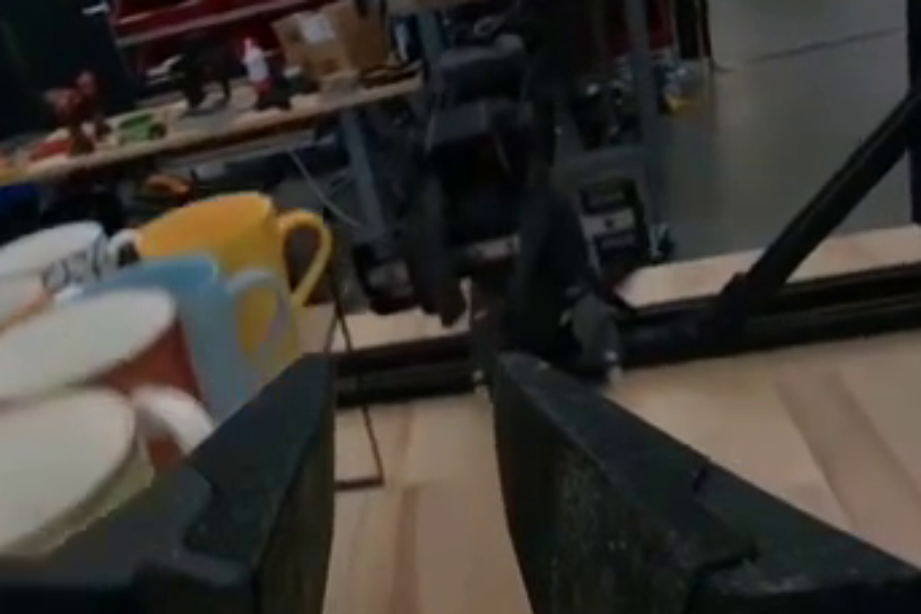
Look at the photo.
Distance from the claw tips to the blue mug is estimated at 35.6 centimetres.
